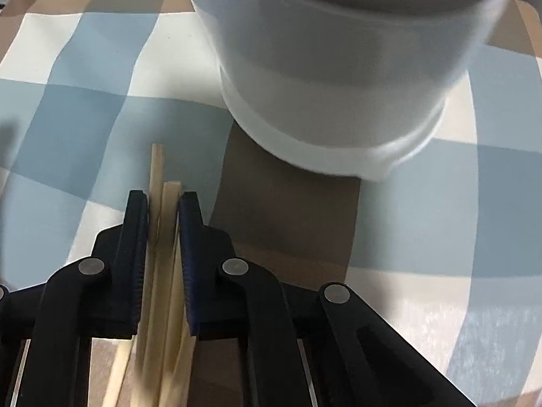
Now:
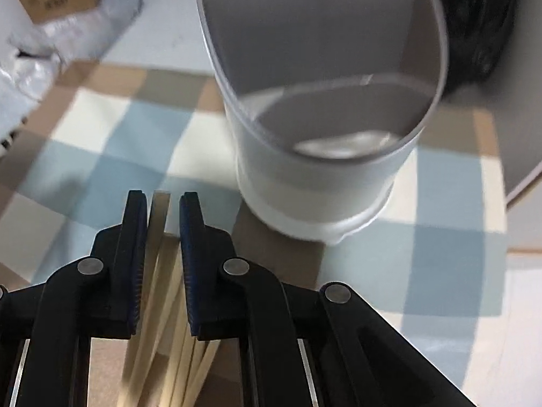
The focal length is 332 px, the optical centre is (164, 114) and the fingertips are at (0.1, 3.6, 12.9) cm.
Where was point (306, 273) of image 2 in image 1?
[339, 226]
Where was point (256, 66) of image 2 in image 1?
out of view
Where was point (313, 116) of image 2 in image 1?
out of view
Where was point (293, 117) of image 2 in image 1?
out of view
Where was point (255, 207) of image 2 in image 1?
[253, 132]
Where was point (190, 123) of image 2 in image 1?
[154, 30]
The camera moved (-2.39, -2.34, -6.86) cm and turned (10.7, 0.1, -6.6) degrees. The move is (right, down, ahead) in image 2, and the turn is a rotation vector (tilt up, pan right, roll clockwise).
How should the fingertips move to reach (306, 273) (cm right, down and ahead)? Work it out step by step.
Same point in image 1: (339, 226)
Lens distortion: too large to triangulate
Estimated depth ≈ 17.5 cm
Right of the camera ≈ 8.8 cm
Down from the camera ≈ 9.8 cm
Offset = (right, down, depth) - fingertips = (8.8, 9.8, 17.5) - (0.1, 3.6, 12.9) = (8.7, 6.2, 4.6) cm
Would the fingertips close on that exact spot? no
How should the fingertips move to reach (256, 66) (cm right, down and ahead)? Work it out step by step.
Same point in image 1: out of view, so can't triangulate
Estimated depth ≈ 15.2 cm
Right of the camera ≈ 4.4 cm
Down from the camera ≈ -2.3 cm
Offset = (right, down, depth) - fingertips = (4.4, -2.3, 15.2) - (0.1, 3.6, 12.9) = (4.3, -5.9, 2.3) cm
Would the fingertips close on that exact spot? no
